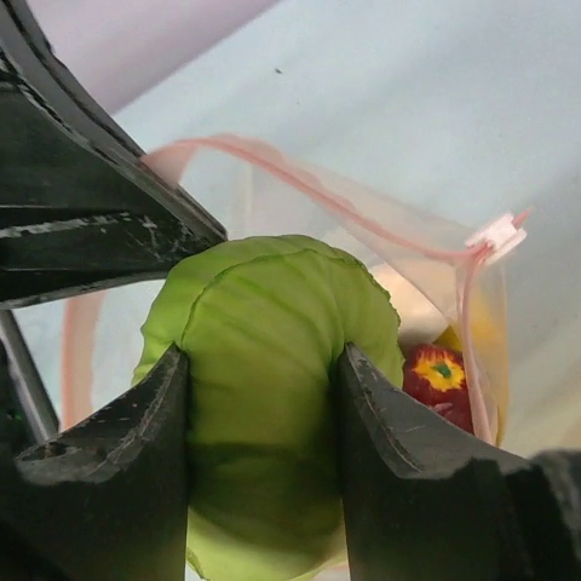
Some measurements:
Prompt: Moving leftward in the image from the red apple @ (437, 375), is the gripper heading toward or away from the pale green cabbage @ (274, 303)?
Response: Toward.

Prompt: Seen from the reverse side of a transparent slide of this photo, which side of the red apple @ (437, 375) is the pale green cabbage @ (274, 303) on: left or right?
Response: Right.

